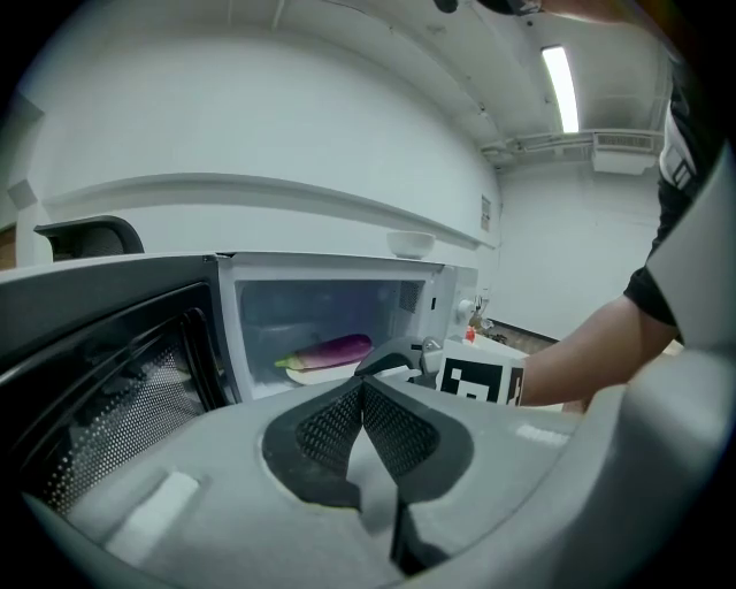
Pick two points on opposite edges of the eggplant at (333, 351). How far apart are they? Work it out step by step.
Actual size ≈ 16.9 cm
Edge pixels: (275, 364), (371, 344)
Apparent size = sqrt((371 - 275)^2 + (364 - 344)^2) = 98 px
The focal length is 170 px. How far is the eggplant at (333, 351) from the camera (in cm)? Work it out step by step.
Distance = focal length * actual size / apparent size = 170 * 16.9 / 98 = 29.3 cm
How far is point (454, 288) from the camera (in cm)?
29.4
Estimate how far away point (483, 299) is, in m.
2.89
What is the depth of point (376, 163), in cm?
124.6
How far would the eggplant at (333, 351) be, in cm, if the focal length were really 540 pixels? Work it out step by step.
Distance = focal length * actual size / apparent size = 540 * 16.9 / 98 = 93.1 cm
